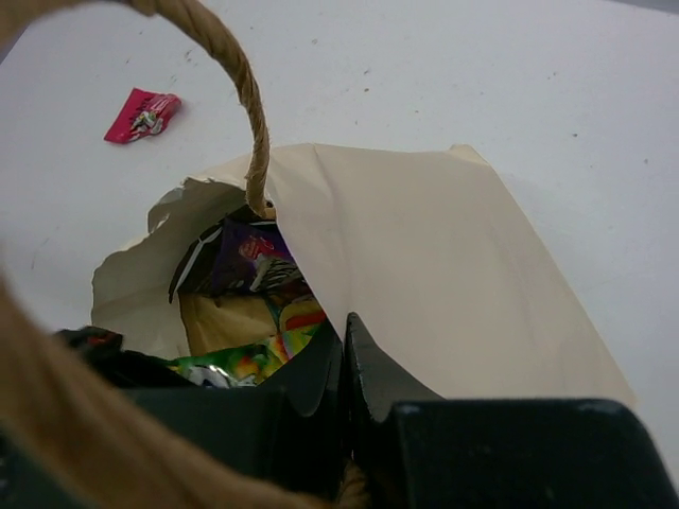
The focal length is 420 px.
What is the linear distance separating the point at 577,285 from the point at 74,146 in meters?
0.654

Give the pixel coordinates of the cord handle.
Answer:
[249, 95]

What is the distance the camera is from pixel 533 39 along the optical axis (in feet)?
1.621

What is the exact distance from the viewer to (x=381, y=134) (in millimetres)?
496

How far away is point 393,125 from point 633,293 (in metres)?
0.311

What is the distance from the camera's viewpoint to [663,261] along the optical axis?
0.407 meters

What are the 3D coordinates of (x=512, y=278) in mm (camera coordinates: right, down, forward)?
(158, 16, 399)

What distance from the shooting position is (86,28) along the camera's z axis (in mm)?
627

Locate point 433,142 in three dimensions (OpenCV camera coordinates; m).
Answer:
(0.099, -0.137, 0.481)

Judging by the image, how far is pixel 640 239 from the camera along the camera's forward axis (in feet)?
1.365

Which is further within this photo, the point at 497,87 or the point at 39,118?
the point at 39,118

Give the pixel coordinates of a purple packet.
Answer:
(254, 260)

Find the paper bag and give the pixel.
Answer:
[446,265]

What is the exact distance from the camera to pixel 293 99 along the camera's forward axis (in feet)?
1.737

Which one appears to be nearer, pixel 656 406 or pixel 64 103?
pixel 656 406

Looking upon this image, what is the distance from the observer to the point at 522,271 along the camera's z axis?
0.407 meters

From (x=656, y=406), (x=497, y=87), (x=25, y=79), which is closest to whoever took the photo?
(x=656, y=406)

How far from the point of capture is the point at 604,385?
0.380 m

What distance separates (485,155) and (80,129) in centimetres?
54.4

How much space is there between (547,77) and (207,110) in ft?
1.387
